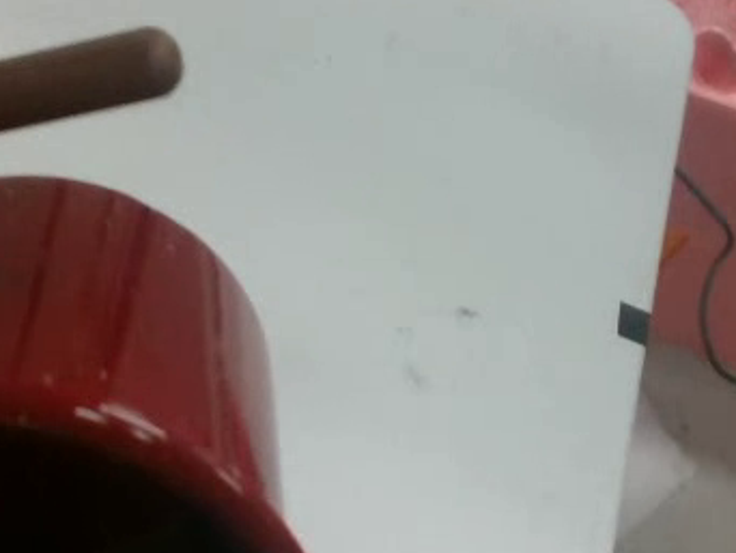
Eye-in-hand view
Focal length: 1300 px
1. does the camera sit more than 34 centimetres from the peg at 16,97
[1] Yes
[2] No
2
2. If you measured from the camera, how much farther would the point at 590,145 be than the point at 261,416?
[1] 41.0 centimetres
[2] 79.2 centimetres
1
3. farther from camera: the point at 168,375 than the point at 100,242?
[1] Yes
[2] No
2
